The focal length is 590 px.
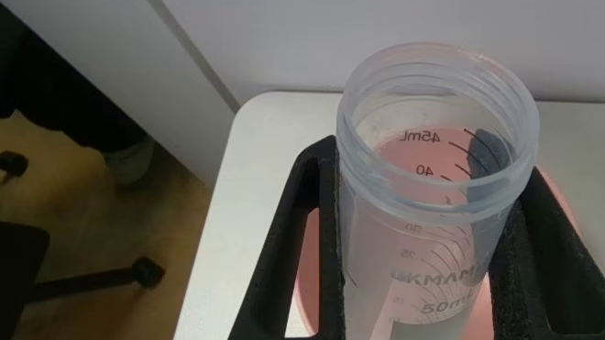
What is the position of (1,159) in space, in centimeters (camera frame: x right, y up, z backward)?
(-72.7, 2.4, -151.3)

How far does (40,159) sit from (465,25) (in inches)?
55.40

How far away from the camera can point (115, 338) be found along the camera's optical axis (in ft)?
4.111

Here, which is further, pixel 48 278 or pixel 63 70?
pixel 48 278

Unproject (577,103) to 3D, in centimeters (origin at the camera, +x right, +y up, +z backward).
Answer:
(19.0, 4.6, -38.9)

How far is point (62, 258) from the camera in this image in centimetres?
138.9

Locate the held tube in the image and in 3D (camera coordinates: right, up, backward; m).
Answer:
[431,269], at (0.023, -0.018, -0.103)

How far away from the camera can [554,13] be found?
31.5 cm

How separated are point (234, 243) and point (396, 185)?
1.142ft

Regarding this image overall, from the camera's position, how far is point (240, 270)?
42.1cm

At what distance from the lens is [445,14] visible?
1.105 feet

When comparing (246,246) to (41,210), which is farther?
(41,210)

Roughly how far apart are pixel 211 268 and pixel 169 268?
2.961ft

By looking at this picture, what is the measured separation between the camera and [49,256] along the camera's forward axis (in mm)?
1404

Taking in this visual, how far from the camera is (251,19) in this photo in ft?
1.256

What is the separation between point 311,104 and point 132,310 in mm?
954

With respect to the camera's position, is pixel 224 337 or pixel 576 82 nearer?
pixel 576 82

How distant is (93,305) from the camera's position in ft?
4.276
